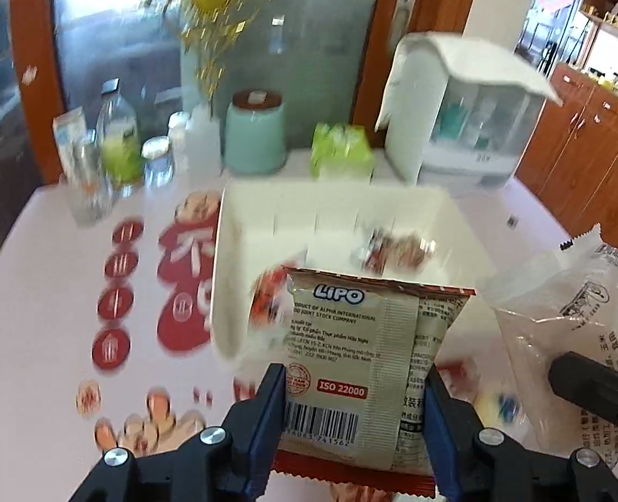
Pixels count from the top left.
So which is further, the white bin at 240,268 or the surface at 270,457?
the white bin at 240,268

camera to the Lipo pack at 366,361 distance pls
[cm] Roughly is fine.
10 cm, roughly.

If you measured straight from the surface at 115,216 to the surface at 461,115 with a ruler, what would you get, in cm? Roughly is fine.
Roughly 61 cm.

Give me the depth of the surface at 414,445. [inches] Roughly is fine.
It's roughly 4 in from the lens.

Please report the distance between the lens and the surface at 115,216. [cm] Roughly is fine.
The surface at 115,216 sits about 50 cm away.

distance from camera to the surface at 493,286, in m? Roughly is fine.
That's 0.13 m.

